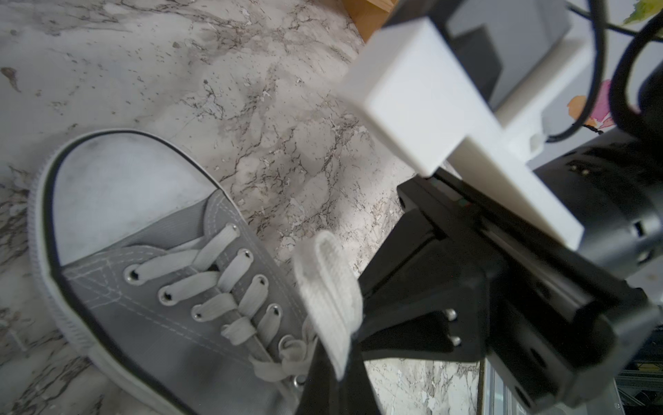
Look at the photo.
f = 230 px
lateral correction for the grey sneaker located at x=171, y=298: Left 3.1 inches
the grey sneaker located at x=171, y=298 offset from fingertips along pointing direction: 0.7 inches
